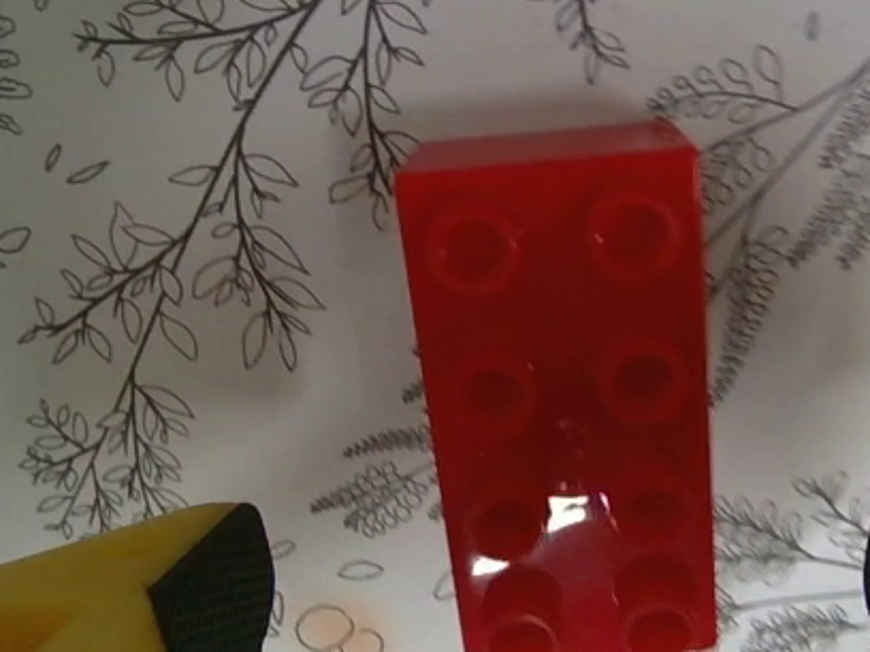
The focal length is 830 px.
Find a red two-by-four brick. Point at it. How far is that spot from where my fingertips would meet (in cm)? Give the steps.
Where the fingertips would meet: pixel (567, 539), depth ≈ 9.4 cm
Red two-by-four brick: pixel (555, 386), depth ≈ 9.0 cm
Forward = object depth - fingertip depth = 9.0 - 9.4 = -0.4 cm
Right of the fingertips ≈ -0.1 cm
Down from the fingertips ≈ -1.8 cm
Distance = √(forward² + right² + down²) = √((-0.4)² + (-0.1)² + (-1.8)²) = 1.8 cm
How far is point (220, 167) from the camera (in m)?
0.103
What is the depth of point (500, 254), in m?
0.087
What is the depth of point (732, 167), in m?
0.104
